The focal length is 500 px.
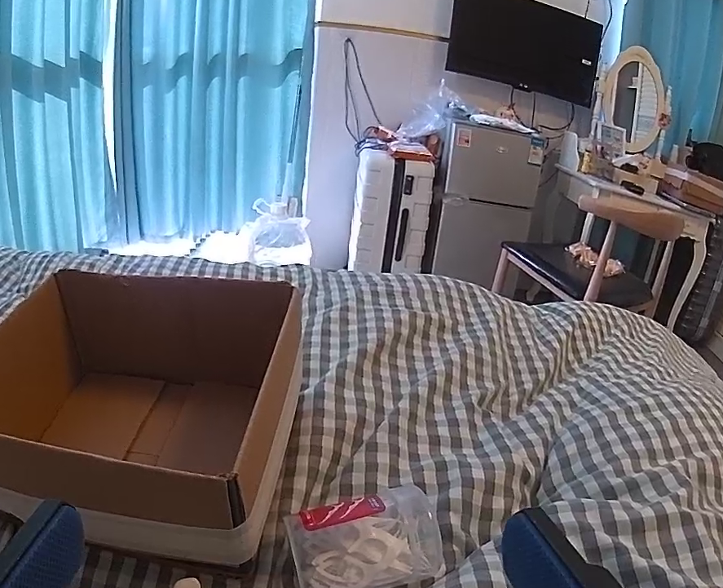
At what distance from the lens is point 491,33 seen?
195.3 centimetres

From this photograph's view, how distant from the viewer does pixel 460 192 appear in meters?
1.924

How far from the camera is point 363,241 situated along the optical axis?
197.3cm

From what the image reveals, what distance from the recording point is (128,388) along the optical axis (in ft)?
1.337

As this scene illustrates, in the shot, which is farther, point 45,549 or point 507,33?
point 507,33

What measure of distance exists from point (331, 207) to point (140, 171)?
93.1cm

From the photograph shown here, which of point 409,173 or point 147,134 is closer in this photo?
point 409,173

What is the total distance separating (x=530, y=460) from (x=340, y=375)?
0.182 metres

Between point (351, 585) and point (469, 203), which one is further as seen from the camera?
point (469, 203)

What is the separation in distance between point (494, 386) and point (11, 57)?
161.9cm

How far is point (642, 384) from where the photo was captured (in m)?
0.449

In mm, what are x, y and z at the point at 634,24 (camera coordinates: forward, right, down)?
(1940, 1365, -1351)

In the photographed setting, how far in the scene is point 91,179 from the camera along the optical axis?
1904mm

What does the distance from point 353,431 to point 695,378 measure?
1.517ft

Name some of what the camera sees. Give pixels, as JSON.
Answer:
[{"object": "clear packet", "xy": [363, 552]}]

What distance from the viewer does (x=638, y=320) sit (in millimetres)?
673

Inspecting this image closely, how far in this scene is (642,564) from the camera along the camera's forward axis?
0.747ft

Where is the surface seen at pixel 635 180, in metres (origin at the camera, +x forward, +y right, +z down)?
(2.014, 1.253, -0.545)
